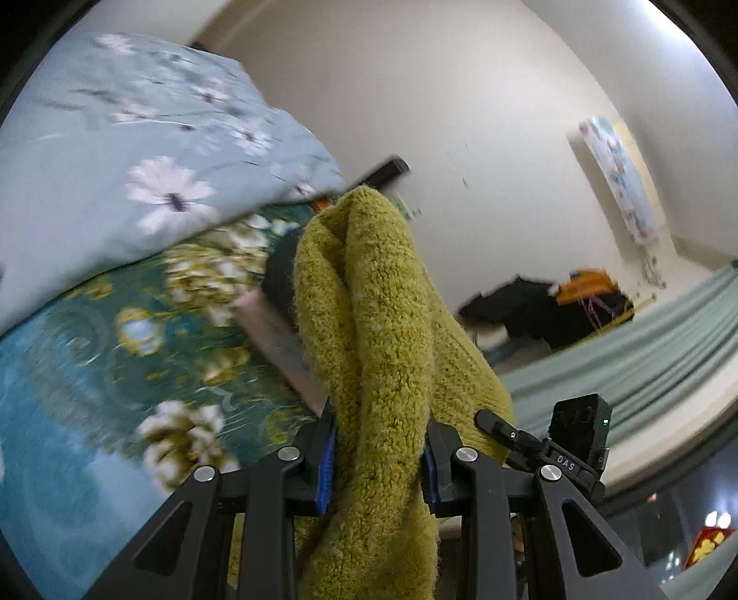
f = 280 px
Prompt: Of the two, the surface at (598, 283) and the mustard-yellow knitted sweater located at (378, 333), which is closest to the camera?
Response: The mustard-yellow knitted sweater located at (378, 333)

Prompt: Of the two, the surface at (183, 512) and the surface at (510, 346), which is closest to the camera?
Response: The surface at (183, 512)

Prompt: Of the two, the surface at (565, 375) and the surface at (445, 447), which is closest to the camera?
Response: The surface at (445, 447)

Prompt: I'd like the distance from the camera to the surface at (408, 417).
Response: 3.4 in

